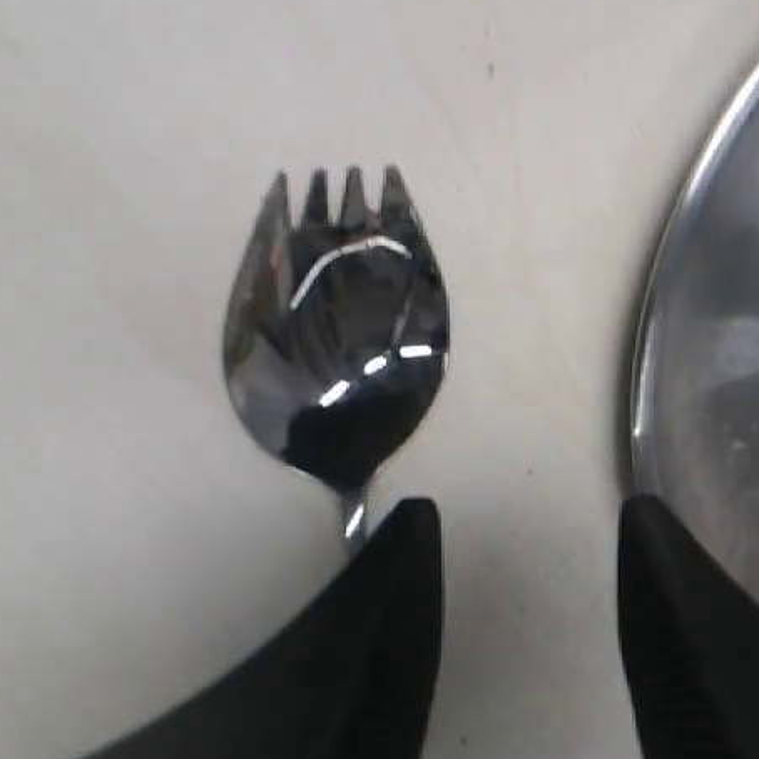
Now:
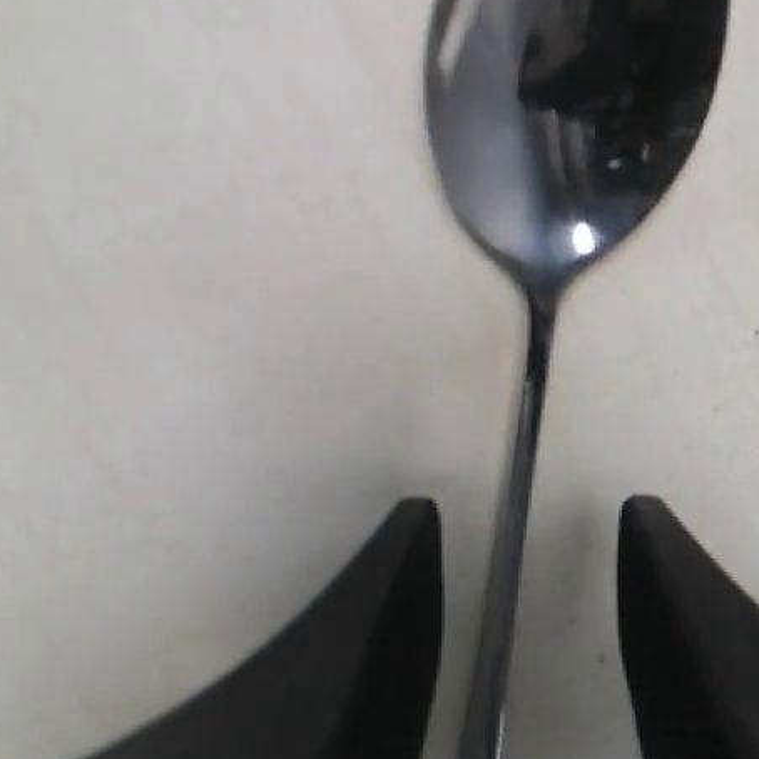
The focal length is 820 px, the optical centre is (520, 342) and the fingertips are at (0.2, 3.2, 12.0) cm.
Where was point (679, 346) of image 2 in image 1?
[471, 496]
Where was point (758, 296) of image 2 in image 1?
[524, 448]
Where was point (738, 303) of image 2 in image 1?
[509, 456]
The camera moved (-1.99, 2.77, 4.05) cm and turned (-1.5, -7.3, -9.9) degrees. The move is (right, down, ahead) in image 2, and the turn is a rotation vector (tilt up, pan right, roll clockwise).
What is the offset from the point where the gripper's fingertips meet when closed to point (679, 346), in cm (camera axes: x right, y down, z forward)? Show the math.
In image 1: (471, 496)
Lens distortion: small
Without the rotation = (471, 496) rotated by (1.5, 7.3, 9.9) degrees = (551, 472)
Shift in x = 551 - 679 = -128 px
Pixels from centre = 551 - 520 = 31 px
Depth = (focal length × move right - pixels from centre × move ahead) / shift = (820 × (-1.99) - 31 × 4.05) / (-128) = (-1631.8 - 125.55) / (-128) = -1757.35 / (-128) = 13.7 cm
Right of the camera = (x - centre x) × depth / focal length = (679 - 520) × 13.7 / 820 = 2.7 cm
Down from the camera = (y - centre y) × depth / focal length = (346 - 342) × 13.7 / 820 = 0.1 cm
Offset = (right, down, depth) - fingertips = (2.7, 0.1, 13.7) - (0.2, 3.2, 12.0) = (2.5, -3.1, 1.7) cm
Would closing now pinch that exact spot? no
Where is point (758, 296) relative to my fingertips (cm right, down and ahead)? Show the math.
In image 1: (524, 448)
Lens distortion: small
Without the rotation = (524, 448) rotated by (1.5, 7.3, 9.9) degrees = (612, 435)
Shift in x = 612 - 758 = -146 px
Pixels from centre = 612 - 520 = 92 px
Depth = (focal length × move right - pixels from centre × move ahead) / shift = (820 × (-1.99) - 92 × 4.05) / (-146) = (-1631.8 - 372.6) / (-146) = -2004.4 / (-146) = 13.7 cm
Right of the camera = (x - centre x) × depth / focal length = (758 - 520) × 13.7 / 820 = 4.0 cm
Down from the camera = (y - centre y) × depth / focal length = (296 - 342) × 13.7 / 820 = -0.8 cm
Offset = (right, down, depth) - fingertips = (4.0, -0.8, 13.7) - (0.2, 3.2, 12.0) = (3.8, -4.0, 1.7) cm
Would closing now pinch that exact spot? no
